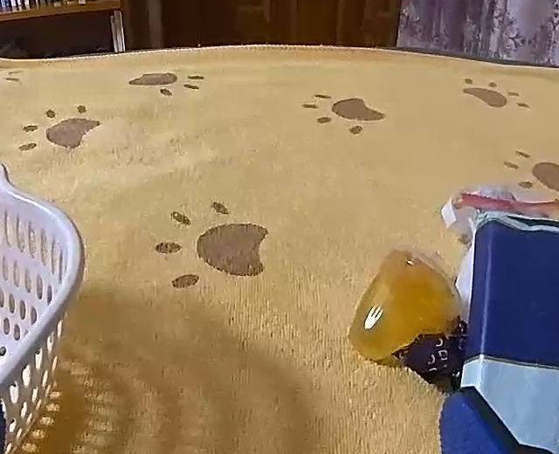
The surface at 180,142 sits 36.8 centimeters from the camera.
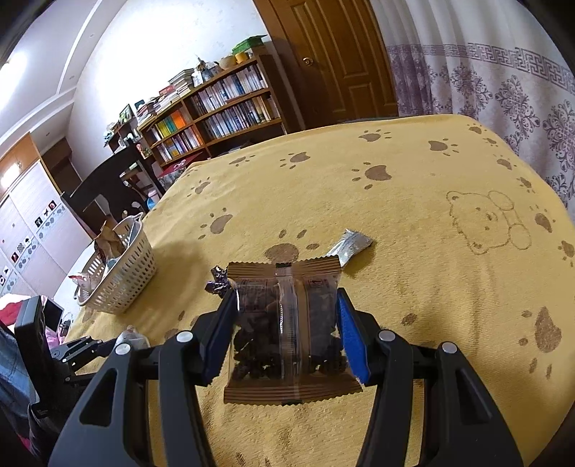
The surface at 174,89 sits 143.4 centimeters from the camera.
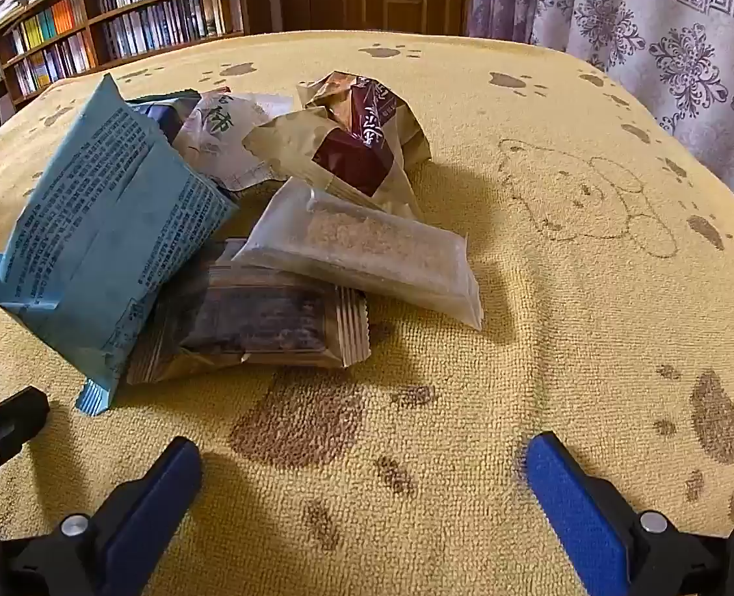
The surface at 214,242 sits 14.4 centimeters from the camera.
